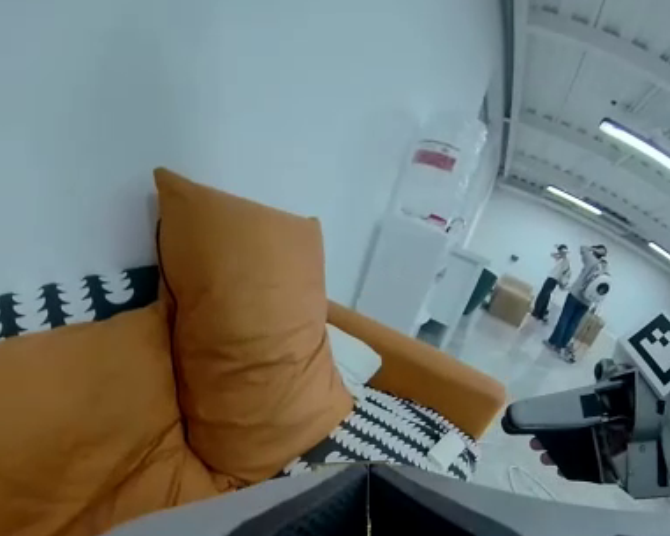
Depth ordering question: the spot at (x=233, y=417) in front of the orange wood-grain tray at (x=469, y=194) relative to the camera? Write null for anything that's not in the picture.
null
How far away does the seat at (x=400, y=424) sit from the point where this was shot (mm)? Number only. Write null for anything that's not in the picture.
550
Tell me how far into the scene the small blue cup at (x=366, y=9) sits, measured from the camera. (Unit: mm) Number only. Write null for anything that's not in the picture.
null
